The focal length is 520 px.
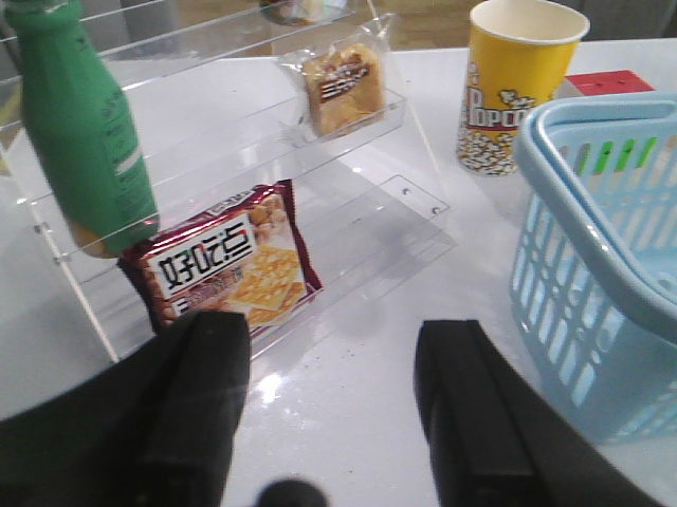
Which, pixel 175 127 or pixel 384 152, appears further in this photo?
pixel 175 127

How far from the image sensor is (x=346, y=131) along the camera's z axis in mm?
502

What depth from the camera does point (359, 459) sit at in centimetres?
38.9

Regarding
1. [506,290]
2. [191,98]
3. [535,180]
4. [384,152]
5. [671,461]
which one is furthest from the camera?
[191,98]

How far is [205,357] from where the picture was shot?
98mm

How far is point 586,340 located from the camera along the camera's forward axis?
14.08 inches

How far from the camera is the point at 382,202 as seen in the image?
607 mm

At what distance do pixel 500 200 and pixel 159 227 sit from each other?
15.36 inches

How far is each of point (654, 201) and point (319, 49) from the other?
0.330 m

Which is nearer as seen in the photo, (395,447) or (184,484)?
(184,484)

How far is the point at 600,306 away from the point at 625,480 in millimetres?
297

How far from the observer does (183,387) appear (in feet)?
0.291

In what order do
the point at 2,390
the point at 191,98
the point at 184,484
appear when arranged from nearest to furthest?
the point at 184,484
the point at 2,390
the point at 191,98

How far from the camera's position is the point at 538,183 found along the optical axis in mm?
345

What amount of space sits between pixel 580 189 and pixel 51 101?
327mm

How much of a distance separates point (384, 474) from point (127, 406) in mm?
346

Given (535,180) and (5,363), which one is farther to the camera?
(5,363)

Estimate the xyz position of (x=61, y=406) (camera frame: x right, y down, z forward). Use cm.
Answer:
(-4.1, 2.6, 7.7)

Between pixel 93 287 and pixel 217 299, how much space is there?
179 mm

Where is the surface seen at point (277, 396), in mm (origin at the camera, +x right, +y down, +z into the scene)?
(-50, 136, 425)

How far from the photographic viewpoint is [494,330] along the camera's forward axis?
0.475 metres

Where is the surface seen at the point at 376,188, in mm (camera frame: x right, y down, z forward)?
(44, -50, 626)

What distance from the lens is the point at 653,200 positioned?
46.7cm
